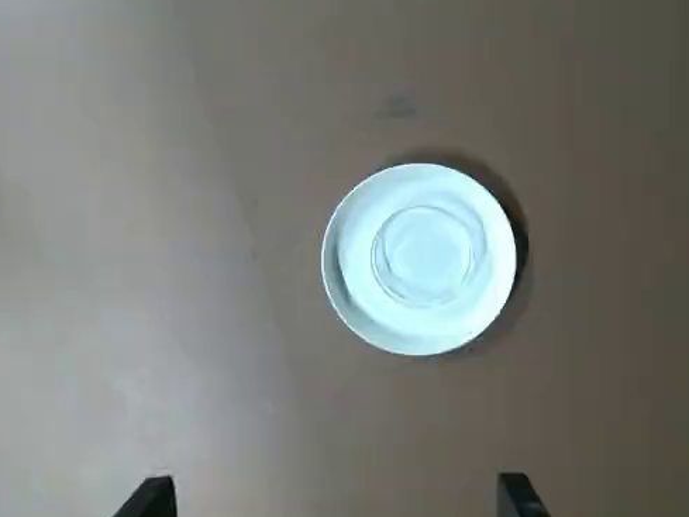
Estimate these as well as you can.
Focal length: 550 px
Measured sideways from the fingers, the position of the round white plate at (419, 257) is 53 mm to the right.
Aligning the fingers with the round white plate, as seen in the wrist camera, takes a vertical move of 41 mm up.
In the gripper's forward direction, the gap from the tips to the round white plate measures 389 mm.
